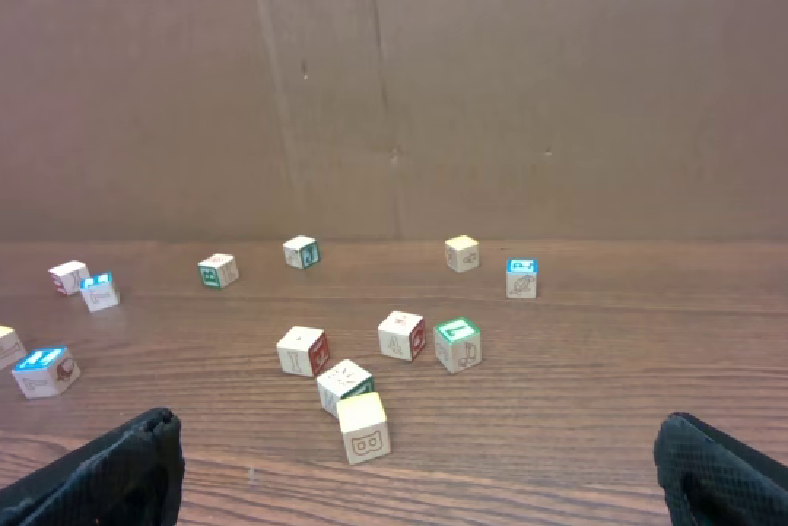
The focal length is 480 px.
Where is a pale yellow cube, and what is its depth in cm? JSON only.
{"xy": [362, 415], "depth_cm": 31.3}
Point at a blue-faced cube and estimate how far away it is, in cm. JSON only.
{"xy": [47, 371], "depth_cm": 39.2}
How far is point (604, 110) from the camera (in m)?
0.536
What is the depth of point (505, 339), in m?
0.427
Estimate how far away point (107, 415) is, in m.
0.375
